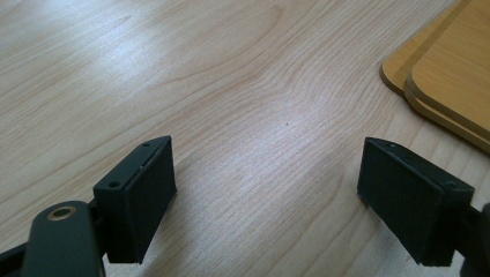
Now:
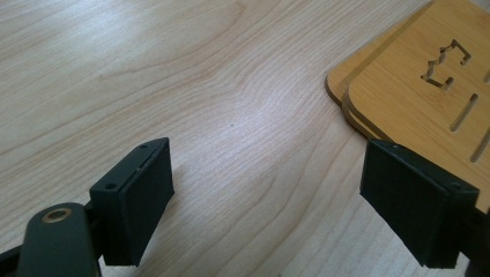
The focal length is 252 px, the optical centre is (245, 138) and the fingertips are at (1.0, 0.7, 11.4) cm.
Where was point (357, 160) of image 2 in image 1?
[434, 152]
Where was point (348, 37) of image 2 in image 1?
[396, 27]
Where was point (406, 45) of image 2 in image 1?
[468, 25]
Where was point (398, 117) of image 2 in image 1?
[477, 99]
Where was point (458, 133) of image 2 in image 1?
out of view
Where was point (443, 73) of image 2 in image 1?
out of view
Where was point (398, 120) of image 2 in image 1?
[478, 103]
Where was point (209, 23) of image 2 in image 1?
[249, 28]
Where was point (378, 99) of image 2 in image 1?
[448, 83]
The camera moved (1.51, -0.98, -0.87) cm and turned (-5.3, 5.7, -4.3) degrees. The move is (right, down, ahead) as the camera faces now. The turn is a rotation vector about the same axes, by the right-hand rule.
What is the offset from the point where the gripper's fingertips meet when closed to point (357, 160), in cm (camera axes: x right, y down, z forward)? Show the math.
Match in image 1: (434, 152)
Lens distortion: small
With the camera's turn undone = (434, 152) rotated by (5.3, -5.7, 4.3) degrees = (396, 141)
Shift in x = 396 − 357 = 39 px
Pixels from centre = 396 − 245 = 151 px
Depth = (focal length × move right − pixels from centre × move ahead) / shift = (252 × 1.51 − 151 × (-0.87)) / 39 = (380.52 − (-131.37)) / 39 = 511.89 / 39 = 13.1 cm
Right of the camera = (x − centre x) × depth / focal length = (357 − 245) × 13.1 / 252 = 5.8 cm
Down from the camera = (y − centre y) × depth / focal length = (160 − 138) × 13.1 / 252 = 1.1 cm
From the fingertips = (right, down, depth) − fingertips = (5.8, 1.1, 13.1) − (1.0, 0.7, 11.4) = (4.8, 0.4, 1.7) cm
Between the fingers? no
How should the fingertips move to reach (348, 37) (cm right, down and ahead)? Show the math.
Match in image 1: (396, 27)
Lens distortion: small
With the camera's turn undone = (396, 27) rotated by (5.3, -5.7, 4.3) degrees = (378, 16)
Shift in x = 378 − 348 = 30 px
Pixels from centre = 378 − 245 = 133 px
Depth = (focal length × move right − pixels from centre × move ahead) / shift = (252 × 1.51 − 133 × (-0.87)) / 30 = (380.52 − (-115.71)) / 30 = 496.23 / 30 = 16.5 cm
Right of the camera = (x − centre x) × depth / focal length = (348 − 245) × 16.5 / 252 = 6.7 cm
Down from the camera = (y − centre y) × depth / focal length = (37 − 138) × 16.5 / 252 = -6.6 cm
From the fingertips = (right, down, depth) − fingertips = (6.7, -6.6, 16.5) − (1.0, 0.7, 11.4) = (5.7, -7.3, 5.1) cm
Between the fingers? no
